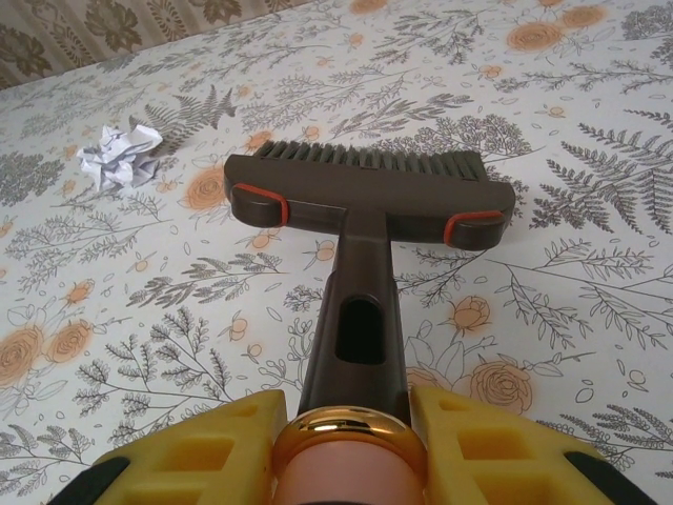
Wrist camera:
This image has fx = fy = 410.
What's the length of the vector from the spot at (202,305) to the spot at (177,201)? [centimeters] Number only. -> 10
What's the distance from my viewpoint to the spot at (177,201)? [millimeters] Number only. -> 317
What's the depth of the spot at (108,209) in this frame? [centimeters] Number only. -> 33
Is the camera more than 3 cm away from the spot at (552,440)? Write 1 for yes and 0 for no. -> 1
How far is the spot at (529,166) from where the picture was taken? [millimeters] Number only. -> 253
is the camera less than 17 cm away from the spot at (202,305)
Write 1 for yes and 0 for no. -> 0
